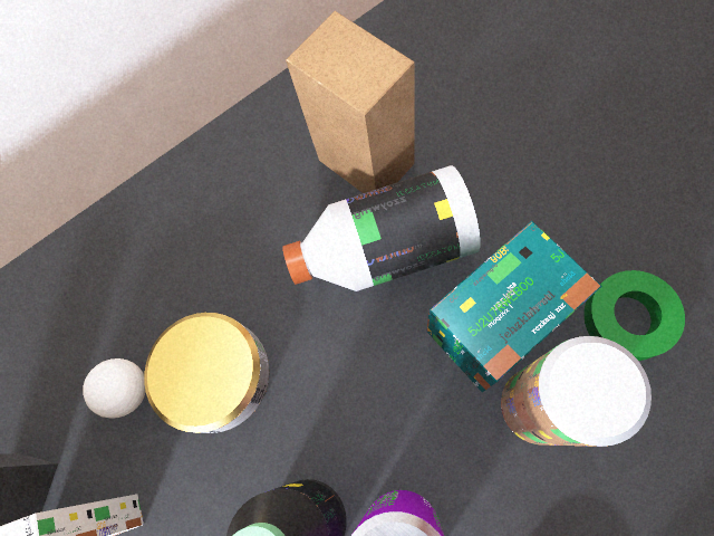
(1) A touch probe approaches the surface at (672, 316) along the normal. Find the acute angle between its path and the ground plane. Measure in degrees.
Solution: 90
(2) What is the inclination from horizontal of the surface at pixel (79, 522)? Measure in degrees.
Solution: 90
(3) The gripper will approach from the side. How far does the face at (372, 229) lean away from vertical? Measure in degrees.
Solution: 80
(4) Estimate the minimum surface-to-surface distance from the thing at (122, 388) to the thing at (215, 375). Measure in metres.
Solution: 0.005
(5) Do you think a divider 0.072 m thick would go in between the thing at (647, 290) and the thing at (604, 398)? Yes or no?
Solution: No
